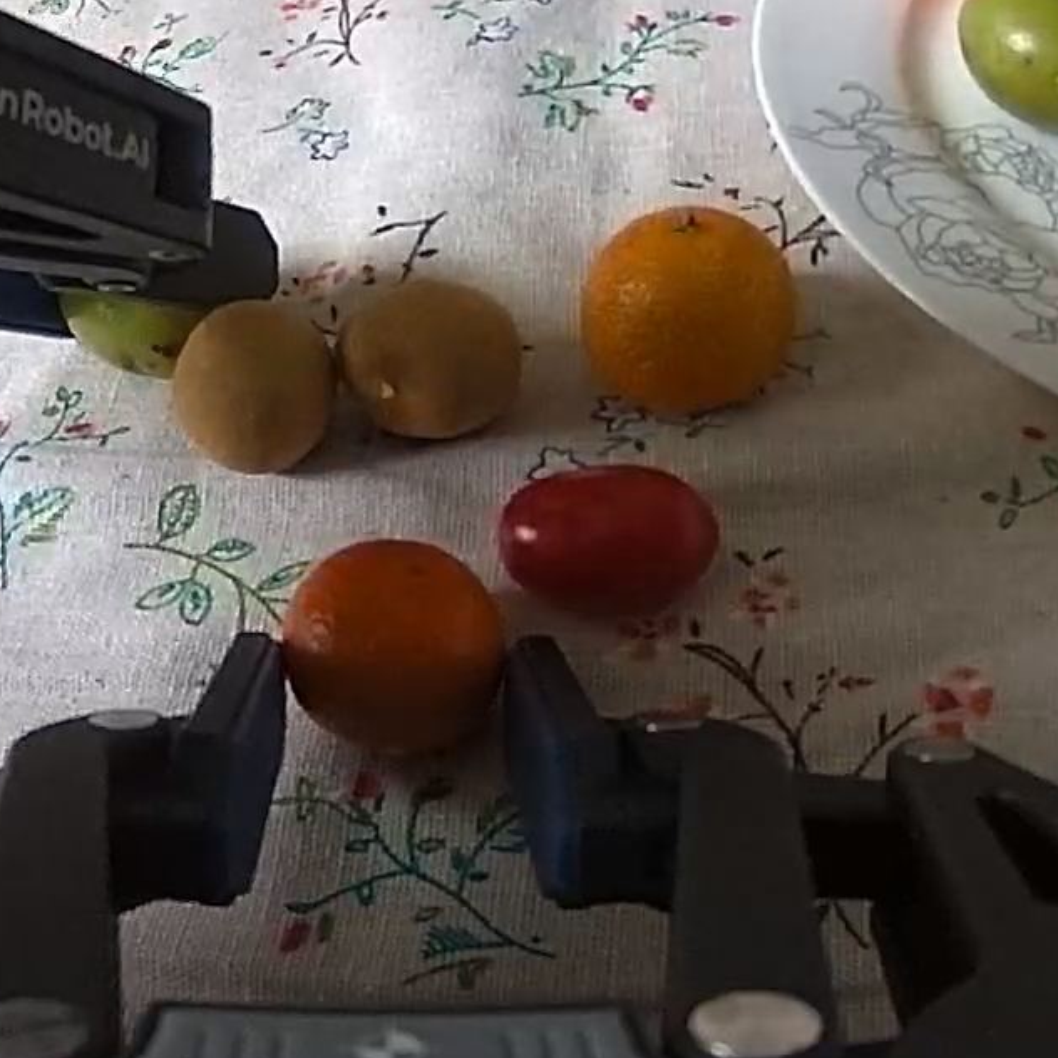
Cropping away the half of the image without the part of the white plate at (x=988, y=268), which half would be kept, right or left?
right

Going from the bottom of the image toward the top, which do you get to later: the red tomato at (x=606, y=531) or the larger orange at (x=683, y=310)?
the larger orange

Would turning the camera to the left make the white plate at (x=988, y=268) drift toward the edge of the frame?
yes

